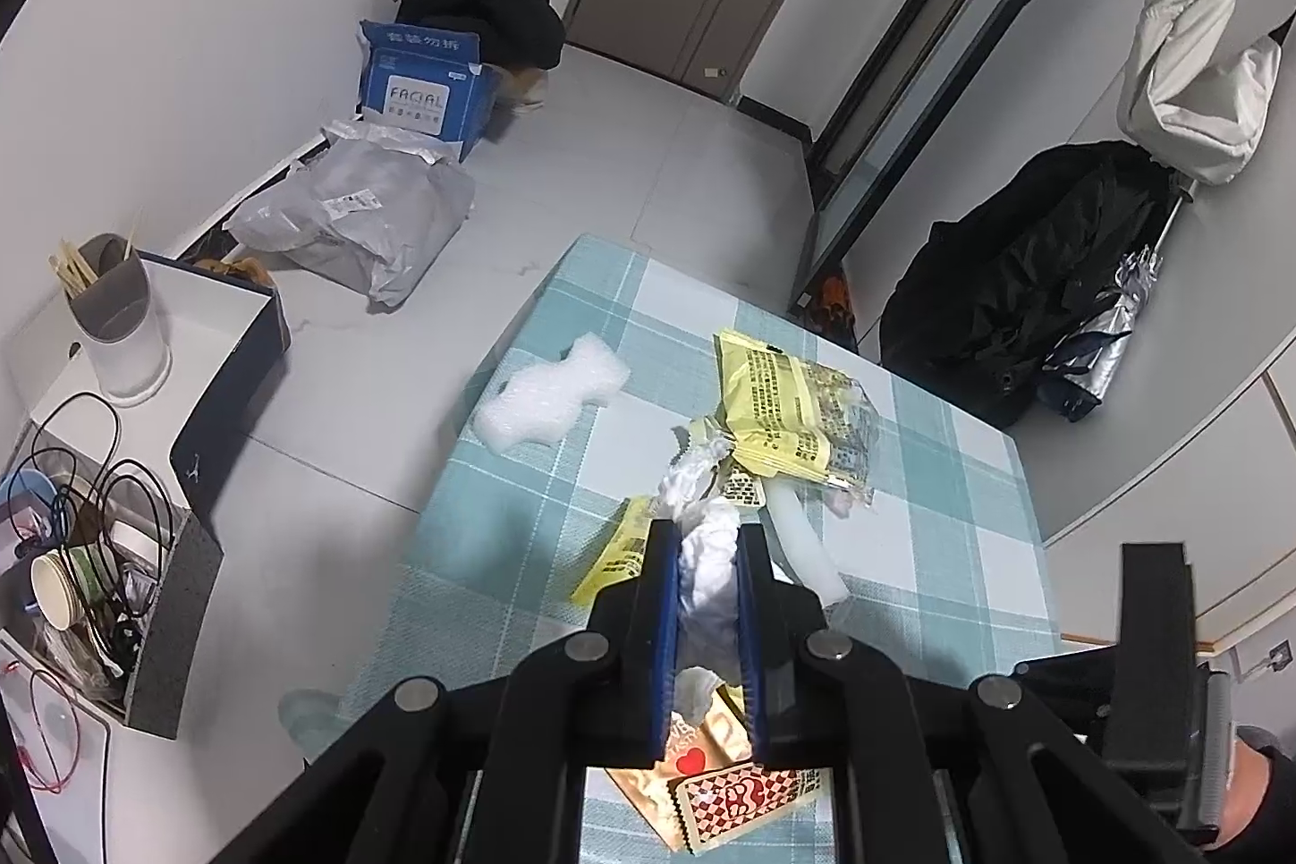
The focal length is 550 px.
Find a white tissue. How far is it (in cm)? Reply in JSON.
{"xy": [537, 407], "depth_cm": 25.2}
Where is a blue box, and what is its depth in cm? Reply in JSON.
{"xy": [427, 80], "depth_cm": 89.6}
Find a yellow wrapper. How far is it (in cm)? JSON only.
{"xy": [622, 561], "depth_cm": 21.6}
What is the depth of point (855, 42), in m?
1.879
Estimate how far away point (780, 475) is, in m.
0.286
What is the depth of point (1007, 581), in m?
0.348
